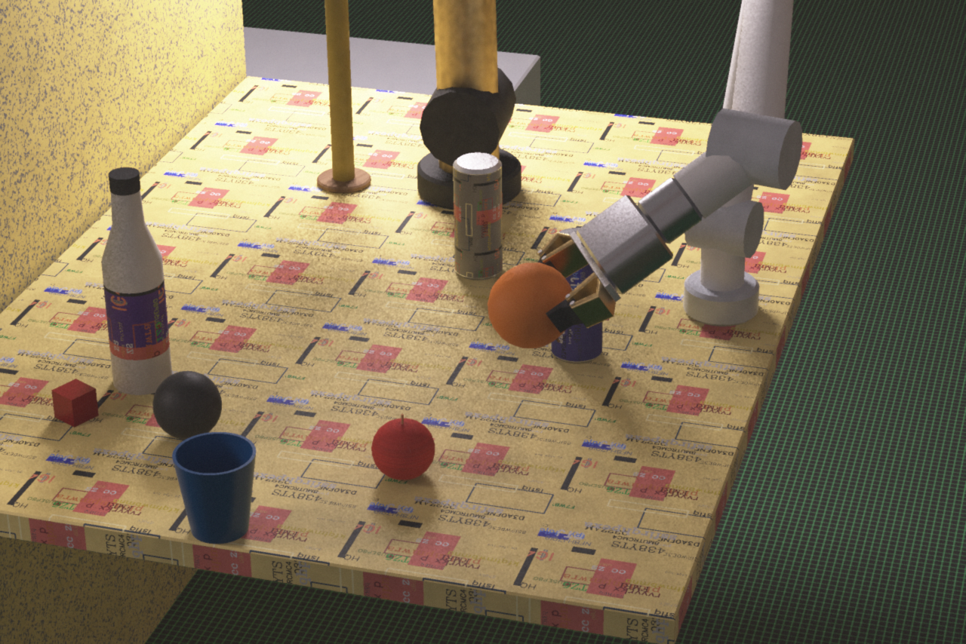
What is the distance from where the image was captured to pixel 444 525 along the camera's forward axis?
2043 mm

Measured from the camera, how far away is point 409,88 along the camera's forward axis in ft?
12.89

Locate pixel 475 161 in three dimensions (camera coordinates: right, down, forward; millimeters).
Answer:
(-8, -175, 2440)

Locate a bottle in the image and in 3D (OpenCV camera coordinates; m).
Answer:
[134, 292], at (-0.343, -0.029, 2.209)

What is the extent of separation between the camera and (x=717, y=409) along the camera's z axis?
2.23 meters

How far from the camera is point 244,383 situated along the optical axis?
7.485ft

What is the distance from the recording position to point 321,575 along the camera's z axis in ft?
6.56

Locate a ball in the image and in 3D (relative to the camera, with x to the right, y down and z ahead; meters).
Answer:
(187, 404), at (-0.282, 0.079, 2.143)

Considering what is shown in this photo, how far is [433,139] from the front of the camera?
2617 millimetres

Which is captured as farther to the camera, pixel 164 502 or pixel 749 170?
pixel 164 502

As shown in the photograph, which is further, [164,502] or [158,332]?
[158,332]

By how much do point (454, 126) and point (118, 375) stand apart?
55.5 centimetres

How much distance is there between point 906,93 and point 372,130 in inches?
80.11

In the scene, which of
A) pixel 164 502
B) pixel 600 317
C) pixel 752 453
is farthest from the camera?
pixel 752 453

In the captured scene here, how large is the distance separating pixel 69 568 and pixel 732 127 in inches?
45.08

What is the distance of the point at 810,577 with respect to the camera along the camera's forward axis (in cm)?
306.8

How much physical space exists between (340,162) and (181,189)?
7.72 inches

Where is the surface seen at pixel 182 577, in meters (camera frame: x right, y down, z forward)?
(-0.408, 0.347, 3.047)

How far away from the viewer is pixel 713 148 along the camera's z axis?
1.93m
